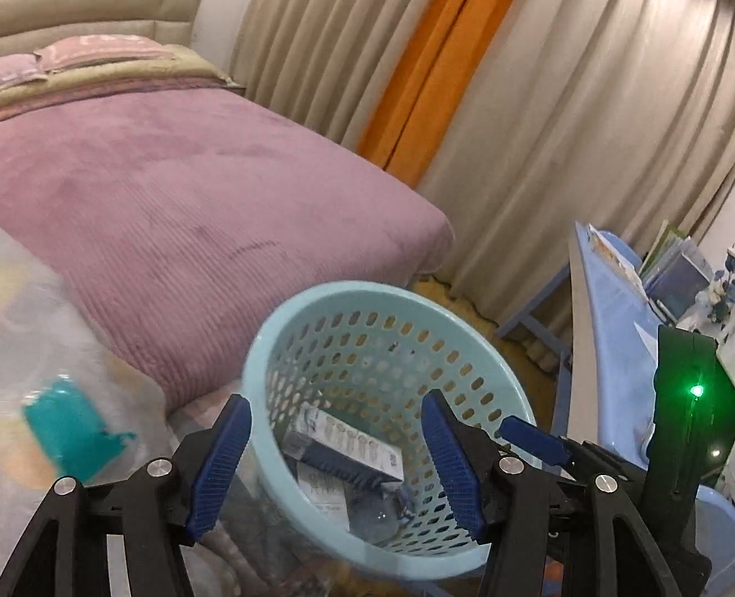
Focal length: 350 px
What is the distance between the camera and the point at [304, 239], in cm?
Around 65.5 cm
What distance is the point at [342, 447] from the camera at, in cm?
Around 31.2 cm
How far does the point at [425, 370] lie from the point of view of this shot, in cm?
Around 37.9 cm
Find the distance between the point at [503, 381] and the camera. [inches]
Around 12.6 in
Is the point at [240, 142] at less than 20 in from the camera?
No
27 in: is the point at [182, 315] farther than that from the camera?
No
